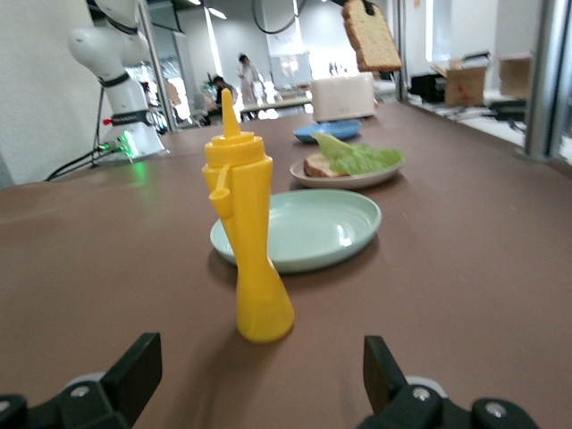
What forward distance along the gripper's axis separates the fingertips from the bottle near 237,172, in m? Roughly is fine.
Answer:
roughly 0.05 m
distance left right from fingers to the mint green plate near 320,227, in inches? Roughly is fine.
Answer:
right by 2 in
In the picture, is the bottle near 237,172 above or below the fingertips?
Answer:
above
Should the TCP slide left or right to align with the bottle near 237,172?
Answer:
left
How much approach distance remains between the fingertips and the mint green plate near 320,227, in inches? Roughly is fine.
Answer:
roughly 10 in
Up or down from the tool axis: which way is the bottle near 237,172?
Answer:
up
